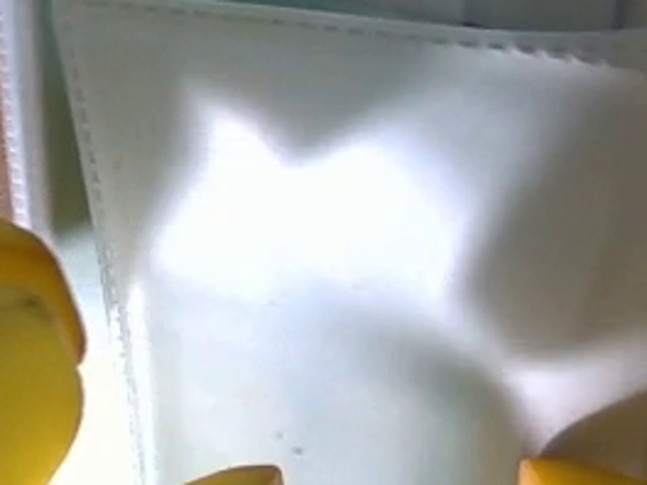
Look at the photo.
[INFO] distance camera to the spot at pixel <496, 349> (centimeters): 9
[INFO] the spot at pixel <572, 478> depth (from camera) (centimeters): 9
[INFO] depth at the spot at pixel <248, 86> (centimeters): 9
